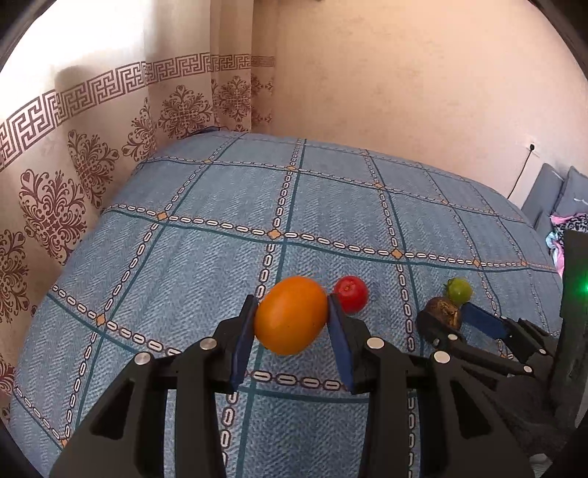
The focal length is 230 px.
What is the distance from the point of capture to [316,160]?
334 mm

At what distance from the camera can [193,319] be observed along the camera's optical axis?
0.15 metres

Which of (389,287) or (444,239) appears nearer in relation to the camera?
(389,287)

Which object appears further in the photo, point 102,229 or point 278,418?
point 102,229

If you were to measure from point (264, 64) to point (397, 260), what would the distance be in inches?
37.38

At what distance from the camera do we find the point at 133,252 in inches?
7.09

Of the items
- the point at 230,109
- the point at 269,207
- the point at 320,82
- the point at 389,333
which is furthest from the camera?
the point at 320,82

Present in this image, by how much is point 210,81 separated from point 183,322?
0.48m

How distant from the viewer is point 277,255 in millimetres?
196

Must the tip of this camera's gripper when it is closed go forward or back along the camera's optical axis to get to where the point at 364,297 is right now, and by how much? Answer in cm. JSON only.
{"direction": "forward", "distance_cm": 2.8}

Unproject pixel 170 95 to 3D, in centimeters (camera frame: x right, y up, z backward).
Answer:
(-25.9, 31.6, -35.5)

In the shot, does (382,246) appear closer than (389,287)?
No

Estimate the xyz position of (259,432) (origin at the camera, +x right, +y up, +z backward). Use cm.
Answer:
(-1.9, -11.4, -9.9)

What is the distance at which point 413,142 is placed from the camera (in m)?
0.91

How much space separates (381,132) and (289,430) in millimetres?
1117

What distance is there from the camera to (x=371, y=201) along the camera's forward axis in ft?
0.89

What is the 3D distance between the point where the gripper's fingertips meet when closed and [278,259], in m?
0.07

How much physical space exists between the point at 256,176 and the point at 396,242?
7.40 inches

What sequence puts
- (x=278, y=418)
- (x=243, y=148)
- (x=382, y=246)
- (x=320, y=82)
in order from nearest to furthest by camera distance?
1. (x=278, y=418)
2. (x=382, y=246)
3. (x=243, y=148)
4. (x=320, y=82)

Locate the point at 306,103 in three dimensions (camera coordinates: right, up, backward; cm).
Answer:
(7.0, 63.6, -88.7)

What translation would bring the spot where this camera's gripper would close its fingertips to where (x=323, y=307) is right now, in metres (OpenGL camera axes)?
(0.017, 0.002, 0.021)

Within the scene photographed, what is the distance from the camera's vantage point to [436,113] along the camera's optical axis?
0.77m

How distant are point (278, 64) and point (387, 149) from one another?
25.72 inches

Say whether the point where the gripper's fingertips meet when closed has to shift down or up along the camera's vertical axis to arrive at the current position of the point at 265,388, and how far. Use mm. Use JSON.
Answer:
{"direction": "down", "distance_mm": 56}

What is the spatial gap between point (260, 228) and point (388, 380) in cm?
18.3

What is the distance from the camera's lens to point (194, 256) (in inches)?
7.35

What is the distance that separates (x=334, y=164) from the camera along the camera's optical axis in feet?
1.10
